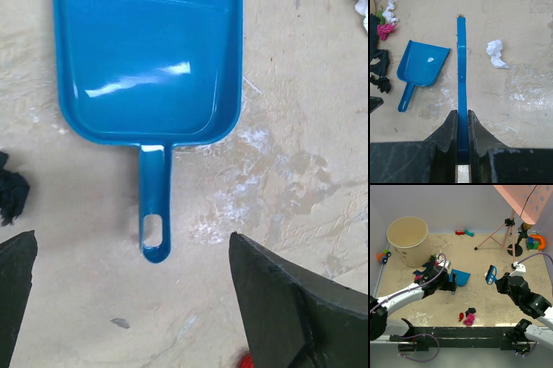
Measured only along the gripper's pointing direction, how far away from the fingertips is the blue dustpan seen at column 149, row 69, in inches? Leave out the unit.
4.9

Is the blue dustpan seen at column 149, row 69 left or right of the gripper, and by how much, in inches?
0.3 to the right

